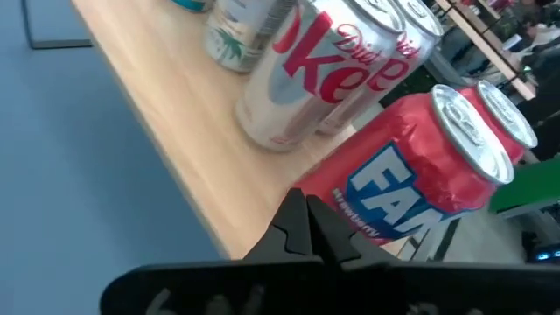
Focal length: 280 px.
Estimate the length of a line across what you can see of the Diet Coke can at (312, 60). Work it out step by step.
Real size ~ 5.6 cm
Endpoints: (281, 28), (345, 95)
Apparent size = sqrt((345 - 281)**2 + (95 - 28)**2) = 93 px
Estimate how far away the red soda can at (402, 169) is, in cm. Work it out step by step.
Real size ~ 5.8 cm
Endpoints: (367, 124), (442, 220)
Apparent size = sqrt((442 - 367)**2 + (220 - 124)**2) = 122 px
Depth = focal length * real size / apparent size = 280 * 5.8 / 122 = 13.3 cm
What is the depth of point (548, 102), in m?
2.173
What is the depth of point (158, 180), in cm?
31.9
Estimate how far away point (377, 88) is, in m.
0.221
